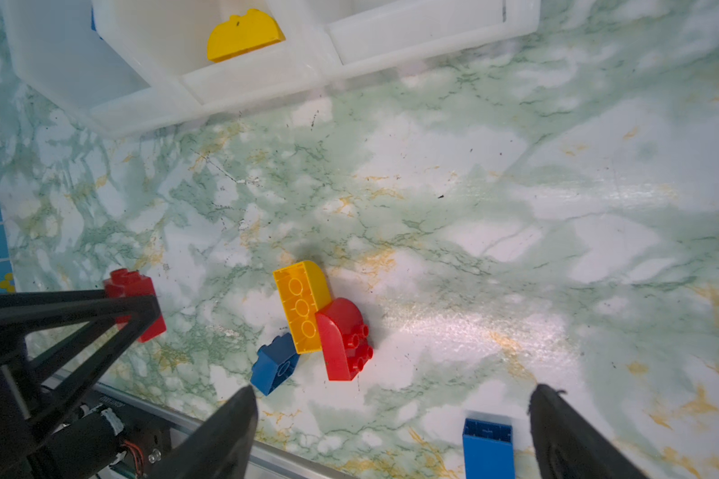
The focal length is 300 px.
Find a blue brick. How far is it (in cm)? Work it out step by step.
Position in the image: (490, 463)
Edges: (464, 461), (513, 458)
Size in the image = √((513 - 464)² + (461 - 458)²) = 49 px
Real size ≈ 3.1 cm
Depth = focal length · real size / size in the image = 300 · 3.1 / 49 = 19.0 cm
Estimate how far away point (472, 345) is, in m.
0.207
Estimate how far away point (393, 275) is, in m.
0.222
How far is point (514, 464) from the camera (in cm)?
19.1
